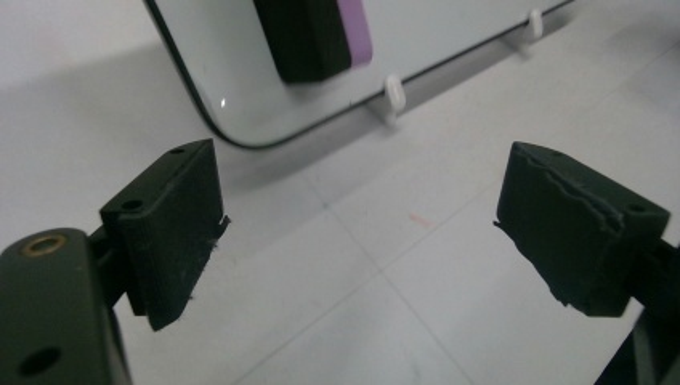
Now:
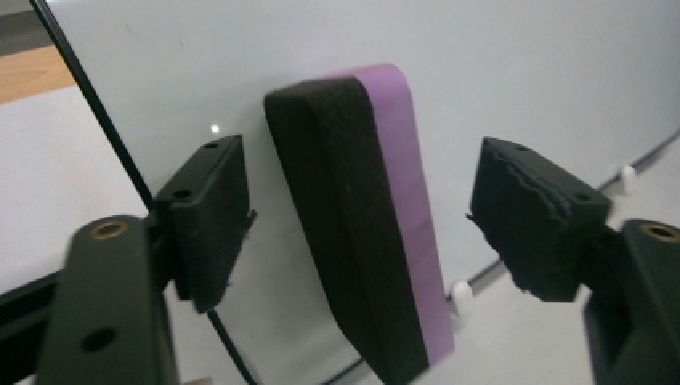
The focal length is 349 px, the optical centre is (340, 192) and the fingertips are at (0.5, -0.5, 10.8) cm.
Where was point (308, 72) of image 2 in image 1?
out of view
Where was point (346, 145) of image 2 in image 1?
out of view
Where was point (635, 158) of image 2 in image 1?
[544, 8]
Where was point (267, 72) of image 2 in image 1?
out of view
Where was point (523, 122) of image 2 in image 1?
out of view
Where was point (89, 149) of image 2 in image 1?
out of view
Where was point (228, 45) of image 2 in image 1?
out of view
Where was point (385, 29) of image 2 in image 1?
out of view
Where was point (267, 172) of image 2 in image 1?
out of view
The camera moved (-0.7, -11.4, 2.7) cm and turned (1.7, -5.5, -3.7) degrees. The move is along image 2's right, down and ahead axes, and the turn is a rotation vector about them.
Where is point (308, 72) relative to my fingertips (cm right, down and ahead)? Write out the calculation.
Match in image 1: out of view, so can't triangulate
Depth by eye: about 12.9 cm
Right of the camera = (x - centre x) * depth / focal length = (308 - 340) * 12.9 / 349 = -1.2 cm
Down from the camera = (y - centre y) * depth / focal length = (72 - 192) * 12.9 / 349 = -4.4 cm
Offset = (right, down, depth) - fingertips = (-1.2, -4.4, 12.9) - (0.5, -0.5, 10.8) = (-1.7, -3.9, 2.1) cm
Between the fingers? no
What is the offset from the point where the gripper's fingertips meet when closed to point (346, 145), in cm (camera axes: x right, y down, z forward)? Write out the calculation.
Match in image 1: out of view, so can't triangulate
Depth by eye: about 9.8 cm
Right of the camera = (x - centre x) * depth / focal length = (346 - 340) * 9.8 / 349 = 0.2 cm
Down from the camera = (y - centre y) * depth / focal length = (145 - 192) * 9.8 / 349 = -1.3 cm
Offset = (right, down, depth) - fingertips = (0.2, -1.3, 9.8) - (0.5, -0.5, 10.8) = (-0.3, -0.8, -1.0) cm
Between the fingers? maybe
